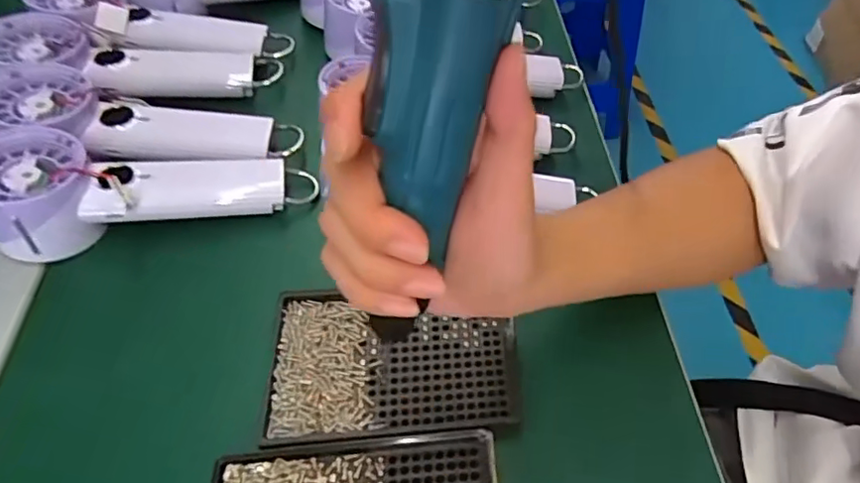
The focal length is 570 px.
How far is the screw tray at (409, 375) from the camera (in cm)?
33.4
